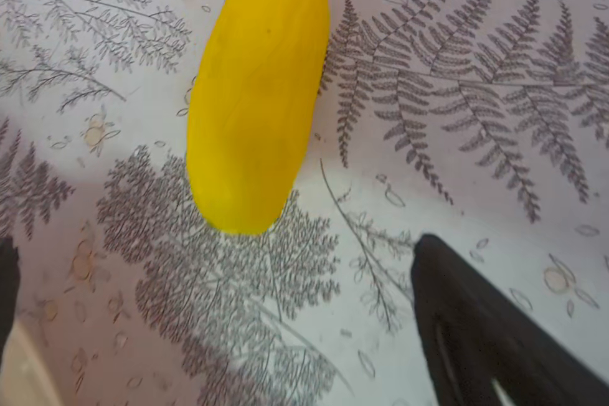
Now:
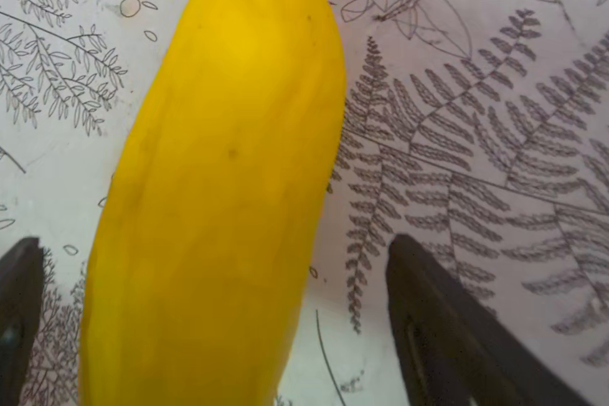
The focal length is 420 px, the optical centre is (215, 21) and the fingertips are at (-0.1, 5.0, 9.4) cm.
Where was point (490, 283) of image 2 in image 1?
[423, 129]
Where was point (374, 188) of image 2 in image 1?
[352, 84]
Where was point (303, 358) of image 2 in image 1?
[314, 185]
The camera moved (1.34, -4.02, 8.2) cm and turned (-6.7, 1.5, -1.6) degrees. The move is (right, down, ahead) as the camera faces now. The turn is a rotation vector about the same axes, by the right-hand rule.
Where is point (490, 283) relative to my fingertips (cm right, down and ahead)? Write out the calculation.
Same point in image 1: (423, 129)
Lens distortion: small
Without the rotation = (423, 129) rotated by (6.7, -1.5, 1.6) degrees = (403, 82)
Shift in y = 82 − 283 = -201 px
Pixels from centre = 82 − 21 = 61 px
Depth = (focal length × move down − pixels from centre × move ahead) ÷ shift = (420 × (-4.02) − 61 × 8.2) ÷ (-201) = (-1688.4 − 500.2) ÷ (-201) = -2188.6 ÷ (-201) = 10.9 cm
Right of the camera ≈ 7.2 cm
Down from the camera ≈ 6.4 cm
From the fingertips = (right, down, depth) − fingertips = (7.2, 6.4, 10.9) − (-0.1, 5.0, 9.4) = (7.3, 1.4, 1.5) cm
Would the fingertips close on that exact spot? no
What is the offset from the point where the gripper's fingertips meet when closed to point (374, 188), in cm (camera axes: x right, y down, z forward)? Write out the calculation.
Same point in image 1: (352, 84)
Lens distortion: small
Without the rotation = (352, 84) rotated by (6.7, -1.5, 1.6) degrees = (337, 38)
Shift in y = 38 − 188 = -150 px
Pixels from centre = 38 − 21 = 17 px
Depth = (focal length × move down − pixels from centre × move ahead) ÷ shift = (420 × (-4.02) − 17 × 8.2) ÷ (-150) = (-1688.4 − 139.4) ÷ (-150) = -1827.8 ÷ (-150) = 12.2 cm
Right of the camera ≈ 4.6 cm
Down from the camera ≈ 4.6 cm
From the fingertips = (right, down, depth) − fingertips = (4.6, 4.6, 12.2) − (-0.1, 5.0, 9.4) = (4.7, -0.4, 2.8) cm
Would the fingertips close on that exact spot? no
